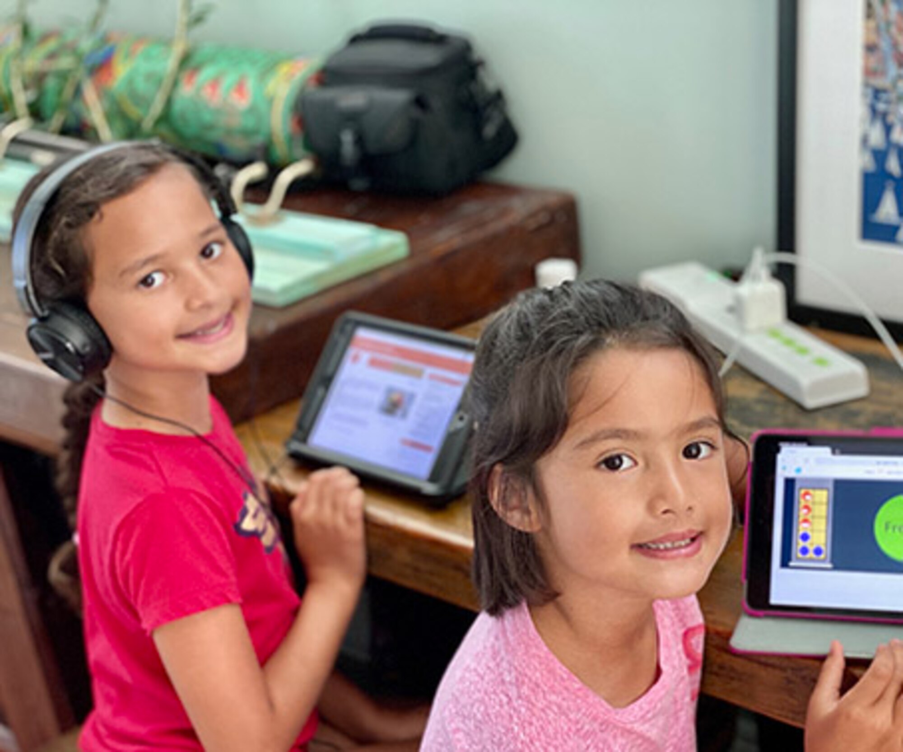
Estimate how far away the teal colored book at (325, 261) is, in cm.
168.5
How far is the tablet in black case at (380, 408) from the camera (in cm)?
141.3
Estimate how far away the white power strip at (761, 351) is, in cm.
150.1
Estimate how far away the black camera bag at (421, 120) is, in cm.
187.3
